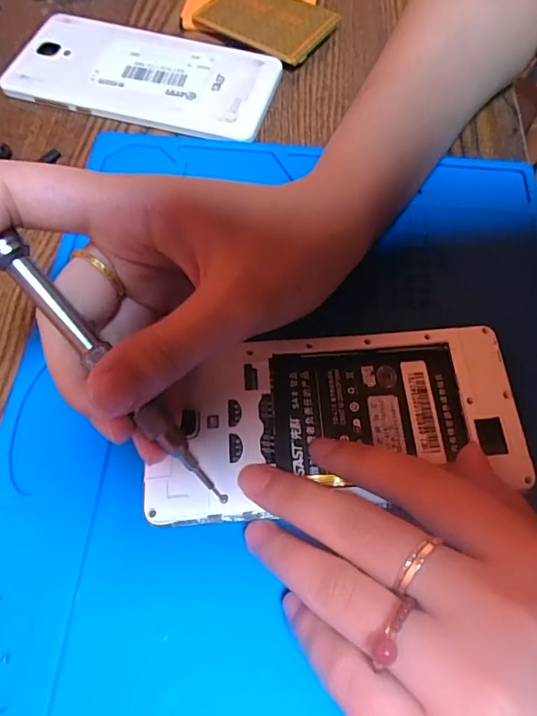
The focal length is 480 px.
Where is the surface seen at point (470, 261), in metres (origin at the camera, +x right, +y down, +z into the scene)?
(0.099, -0.046, 0.228)

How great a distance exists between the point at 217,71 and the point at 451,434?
238 mm

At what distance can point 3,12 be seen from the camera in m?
0.326

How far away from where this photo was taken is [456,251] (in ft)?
0.750

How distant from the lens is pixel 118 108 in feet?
0.894

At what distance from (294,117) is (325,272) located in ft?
0.500

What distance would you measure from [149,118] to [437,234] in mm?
166

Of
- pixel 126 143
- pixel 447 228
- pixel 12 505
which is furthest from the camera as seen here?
pixel 126 143

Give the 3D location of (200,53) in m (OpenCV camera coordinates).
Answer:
(-0.038, -0.174, 0.291)

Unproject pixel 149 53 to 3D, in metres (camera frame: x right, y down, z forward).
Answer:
(-0.067, -0.173, 0.290)

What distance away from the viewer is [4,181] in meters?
0.137

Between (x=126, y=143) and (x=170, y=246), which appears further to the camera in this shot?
(x=126, y=143)

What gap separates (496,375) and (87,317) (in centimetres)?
15.1

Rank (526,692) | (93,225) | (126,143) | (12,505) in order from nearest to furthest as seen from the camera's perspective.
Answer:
(526,692), (93,225), (12,505), (126,143)

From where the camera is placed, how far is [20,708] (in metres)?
0.146

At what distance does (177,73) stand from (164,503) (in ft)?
0.786

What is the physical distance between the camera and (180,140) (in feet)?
0.857

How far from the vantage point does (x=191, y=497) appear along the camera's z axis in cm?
16.6

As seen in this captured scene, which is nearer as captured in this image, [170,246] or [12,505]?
[170,246]

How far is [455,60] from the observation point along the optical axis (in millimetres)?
216

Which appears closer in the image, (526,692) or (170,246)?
(526,692)

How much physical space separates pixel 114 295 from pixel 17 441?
7.2cm

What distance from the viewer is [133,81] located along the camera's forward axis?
0.279 m
